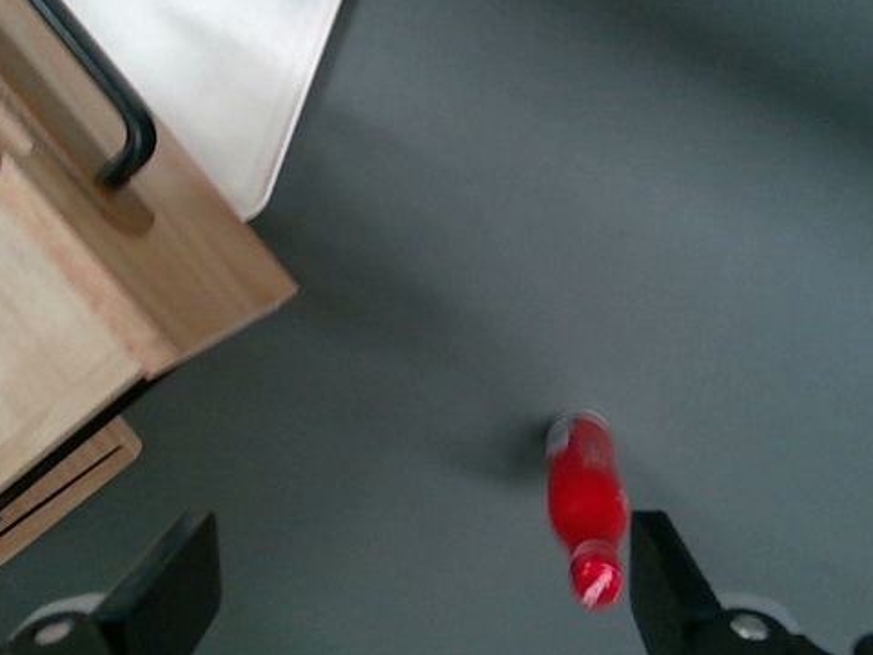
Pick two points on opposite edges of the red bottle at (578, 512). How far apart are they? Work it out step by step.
Actual span ≈ 5.2 cm
Endpoints: (551, 519), (627, 502)
Span in the image = √((627 - 551)² + (519 - 502)²) = 78 px
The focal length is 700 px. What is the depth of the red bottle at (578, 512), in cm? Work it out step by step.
Distance from the camera = focal length × actual span / span in the image = 700 × 5.2 / 78 = 46.7 cm
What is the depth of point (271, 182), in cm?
53.9
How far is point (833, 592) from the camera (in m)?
0.571
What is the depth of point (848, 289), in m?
0.519
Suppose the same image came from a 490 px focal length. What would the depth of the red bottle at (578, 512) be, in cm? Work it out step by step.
Distance from the camera = focal length × actual span / span in the image = 490 × 5.2 / 78 = 32.7 cm
